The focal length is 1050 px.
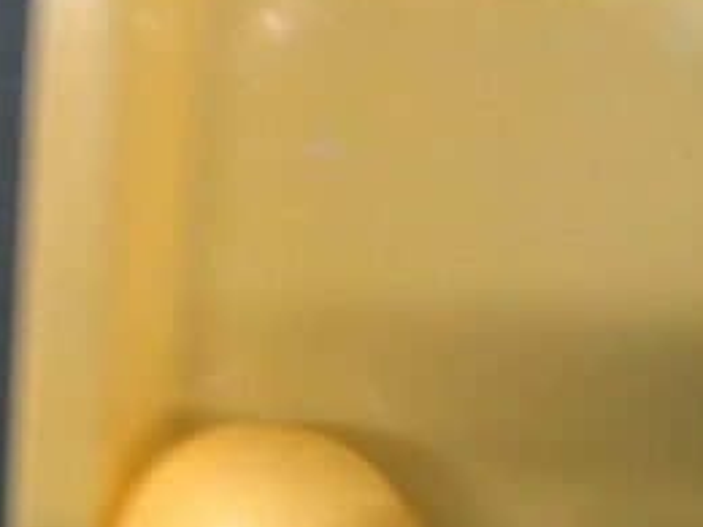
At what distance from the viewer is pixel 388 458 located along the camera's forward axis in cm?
21.8

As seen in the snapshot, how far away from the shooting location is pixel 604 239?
8.40 inches

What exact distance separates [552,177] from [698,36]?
0.130 feet

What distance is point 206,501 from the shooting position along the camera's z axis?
0.178 metres

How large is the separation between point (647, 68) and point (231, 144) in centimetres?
8.4

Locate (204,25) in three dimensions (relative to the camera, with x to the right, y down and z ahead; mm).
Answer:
(-29, -46, 202)

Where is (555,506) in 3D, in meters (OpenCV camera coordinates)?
(0.042, 0.050, 0.221)

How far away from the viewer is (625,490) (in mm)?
221

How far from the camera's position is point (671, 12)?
0.208 metres

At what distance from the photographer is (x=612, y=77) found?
0.209 metres

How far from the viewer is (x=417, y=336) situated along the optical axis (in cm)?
21.5

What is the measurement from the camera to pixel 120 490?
197 millimetres

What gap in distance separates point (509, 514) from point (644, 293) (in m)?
0.054

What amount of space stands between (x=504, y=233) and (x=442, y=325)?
2.2cm

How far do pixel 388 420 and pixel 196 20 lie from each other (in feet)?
0.292

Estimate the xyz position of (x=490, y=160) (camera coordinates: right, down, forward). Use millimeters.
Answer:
(28, -21, 211)

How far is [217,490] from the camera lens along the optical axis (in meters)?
0.179

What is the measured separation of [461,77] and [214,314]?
0.069 m
